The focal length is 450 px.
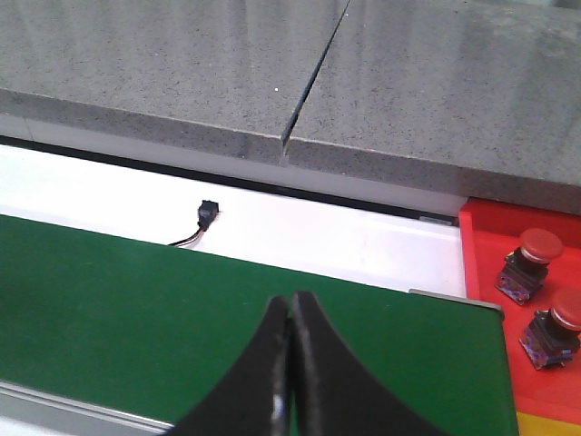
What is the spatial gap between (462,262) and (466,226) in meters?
0.040

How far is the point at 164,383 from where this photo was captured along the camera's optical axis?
0.317 m

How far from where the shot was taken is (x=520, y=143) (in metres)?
0.519

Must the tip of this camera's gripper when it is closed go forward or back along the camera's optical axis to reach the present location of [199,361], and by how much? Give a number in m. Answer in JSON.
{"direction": "forward", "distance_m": 0.213}

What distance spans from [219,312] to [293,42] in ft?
1.612

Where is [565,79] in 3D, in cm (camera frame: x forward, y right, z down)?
(65.2, 40.1, -18.5)

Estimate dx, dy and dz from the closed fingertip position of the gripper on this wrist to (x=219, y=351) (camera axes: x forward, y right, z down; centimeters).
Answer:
(22.0, -5.4, 7.6)

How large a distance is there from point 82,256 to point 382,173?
322mm

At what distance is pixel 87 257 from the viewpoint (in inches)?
15.63

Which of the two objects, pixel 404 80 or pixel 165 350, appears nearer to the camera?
pixel 165 350

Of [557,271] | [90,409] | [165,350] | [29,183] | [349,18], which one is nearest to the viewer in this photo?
[90,409]

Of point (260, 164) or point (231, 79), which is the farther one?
point (231, 79)

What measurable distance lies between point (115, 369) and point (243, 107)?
338 mm

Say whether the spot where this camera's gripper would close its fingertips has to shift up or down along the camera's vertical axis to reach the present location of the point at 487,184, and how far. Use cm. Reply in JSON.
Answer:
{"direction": "up", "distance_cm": 5.7}

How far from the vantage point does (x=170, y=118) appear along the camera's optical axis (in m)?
0.528

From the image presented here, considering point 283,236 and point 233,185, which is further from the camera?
point 233,185

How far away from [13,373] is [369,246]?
359 millimetres

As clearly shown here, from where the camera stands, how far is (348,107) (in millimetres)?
564

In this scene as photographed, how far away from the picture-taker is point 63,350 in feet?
1.090

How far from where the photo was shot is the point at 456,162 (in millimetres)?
486

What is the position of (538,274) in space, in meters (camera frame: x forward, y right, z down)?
(0.436, 0.243, 0.065)

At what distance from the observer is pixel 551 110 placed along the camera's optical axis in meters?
0.580

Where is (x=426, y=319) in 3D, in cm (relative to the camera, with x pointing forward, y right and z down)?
(36.6, 11.3, 9.1)

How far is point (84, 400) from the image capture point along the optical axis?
30.6 centimetres

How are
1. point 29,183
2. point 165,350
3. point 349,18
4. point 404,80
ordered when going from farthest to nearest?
point 349,18 > point 404,80 > point 29,183 > point 165,350

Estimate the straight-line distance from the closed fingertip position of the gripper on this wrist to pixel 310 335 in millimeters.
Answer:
28

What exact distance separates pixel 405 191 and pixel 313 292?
216 millimetres
